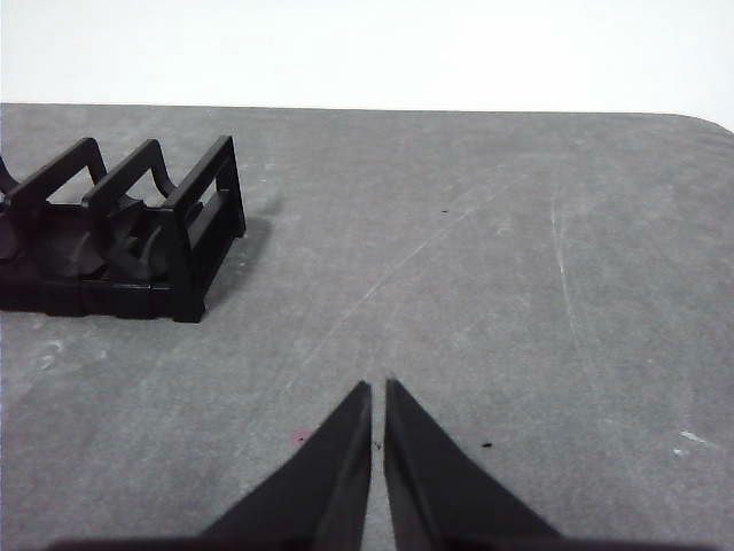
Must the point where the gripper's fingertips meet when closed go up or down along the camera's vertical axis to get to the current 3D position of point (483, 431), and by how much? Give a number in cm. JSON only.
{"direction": "down", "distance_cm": 4.8}

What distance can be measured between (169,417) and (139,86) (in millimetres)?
562

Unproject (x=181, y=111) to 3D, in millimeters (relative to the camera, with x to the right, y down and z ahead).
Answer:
(-247, -206, 661)

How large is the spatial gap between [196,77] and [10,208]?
0.437 meters

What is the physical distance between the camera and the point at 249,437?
250mm

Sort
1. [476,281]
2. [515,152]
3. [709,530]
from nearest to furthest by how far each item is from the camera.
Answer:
[709,530] → [476,281] → [515,152]

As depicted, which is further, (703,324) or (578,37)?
(578,37)

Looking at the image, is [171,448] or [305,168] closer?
[171,448]

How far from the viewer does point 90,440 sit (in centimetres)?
24.8

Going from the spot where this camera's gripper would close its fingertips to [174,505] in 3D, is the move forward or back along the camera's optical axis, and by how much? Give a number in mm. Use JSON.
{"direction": "forward", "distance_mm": 98}

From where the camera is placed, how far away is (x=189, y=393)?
0.274 metres

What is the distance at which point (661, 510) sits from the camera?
224 mm

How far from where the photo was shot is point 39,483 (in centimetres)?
22.8

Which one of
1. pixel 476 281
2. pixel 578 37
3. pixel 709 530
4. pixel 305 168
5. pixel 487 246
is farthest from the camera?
pixel 578 37

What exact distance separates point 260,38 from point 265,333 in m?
0.471

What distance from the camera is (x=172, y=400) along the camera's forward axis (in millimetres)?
270

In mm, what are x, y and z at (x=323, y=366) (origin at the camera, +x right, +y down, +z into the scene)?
(-29, 52, 291)

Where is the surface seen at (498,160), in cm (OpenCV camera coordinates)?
(13.0, -12.2, 55.2)

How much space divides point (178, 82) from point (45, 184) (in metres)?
0.407

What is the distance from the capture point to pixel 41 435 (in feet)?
0.818

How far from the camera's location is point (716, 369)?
11.68 inches

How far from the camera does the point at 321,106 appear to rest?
0.687 metres

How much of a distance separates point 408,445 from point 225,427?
0.623ft

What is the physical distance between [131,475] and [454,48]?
1.946ft

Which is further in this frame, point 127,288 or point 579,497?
point 127,288

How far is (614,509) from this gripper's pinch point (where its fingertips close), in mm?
161

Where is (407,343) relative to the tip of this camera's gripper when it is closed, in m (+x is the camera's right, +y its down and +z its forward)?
(0.018, 0.012, 0.185)
